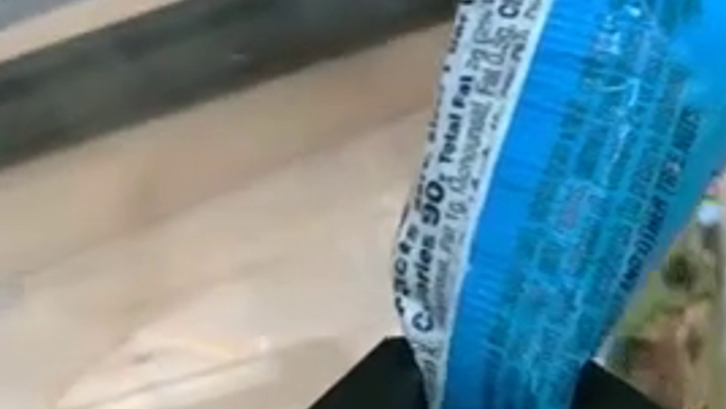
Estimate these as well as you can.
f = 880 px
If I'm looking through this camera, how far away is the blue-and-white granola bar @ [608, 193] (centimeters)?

~7.8 centimeters

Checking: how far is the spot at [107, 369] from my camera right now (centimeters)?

~21.8 centimeters

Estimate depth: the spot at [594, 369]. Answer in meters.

~0.090 meters

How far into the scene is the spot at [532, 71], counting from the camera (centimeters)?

~7.8 centimeters

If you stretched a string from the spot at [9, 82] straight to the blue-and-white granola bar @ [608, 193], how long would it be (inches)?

~7.7 inches

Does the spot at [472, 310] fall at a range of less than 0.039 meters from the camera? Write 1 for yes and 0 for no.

0

